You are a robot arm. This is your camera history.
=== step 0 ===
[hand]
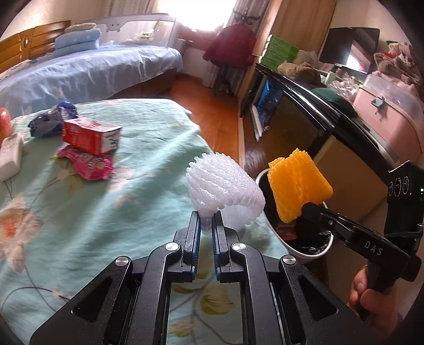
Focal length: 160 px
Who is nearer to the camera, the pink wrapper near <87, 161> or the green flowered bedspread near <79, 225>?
the green flowered bedspread
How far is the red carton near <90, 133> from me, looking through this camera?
approximately 16.3cm
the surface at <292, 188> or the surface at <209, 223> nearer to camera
the surface at <209, 223>
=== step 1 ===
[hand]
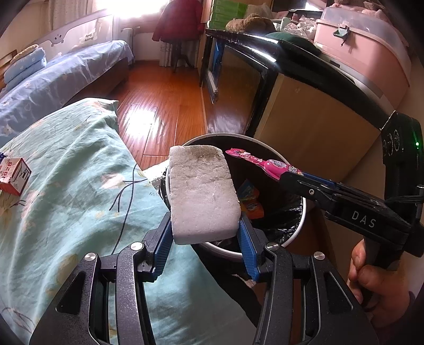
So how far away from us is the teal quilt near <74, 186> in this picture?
approximately 14.6cm
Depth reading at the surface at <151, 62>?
approximately 205.5cm
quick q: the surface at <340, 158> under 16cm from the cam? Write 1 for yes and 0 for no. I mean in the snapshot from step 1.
0
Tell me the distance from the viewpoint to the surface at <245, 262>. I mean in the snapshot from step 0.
approximately 6.8cm
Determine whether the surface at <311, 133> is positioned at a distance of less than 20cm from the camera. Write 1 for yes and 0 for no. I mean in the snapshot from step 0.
0
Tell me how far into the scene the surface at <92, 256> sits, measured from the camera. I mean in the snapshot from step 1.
approximately 6.3cm
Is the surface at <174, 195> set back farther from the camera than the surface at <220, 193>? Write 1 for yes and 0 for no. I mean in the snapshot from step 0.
1
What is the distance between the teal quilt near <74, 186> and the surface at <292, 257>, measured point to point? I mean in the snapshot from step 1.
approximately 21.3cm
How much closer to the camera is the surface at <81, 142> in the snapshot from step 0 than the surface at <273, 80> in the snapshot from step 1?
6.5cm
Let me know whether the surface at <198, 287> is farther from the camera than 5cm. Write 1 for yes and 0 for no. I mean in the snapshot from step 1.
1
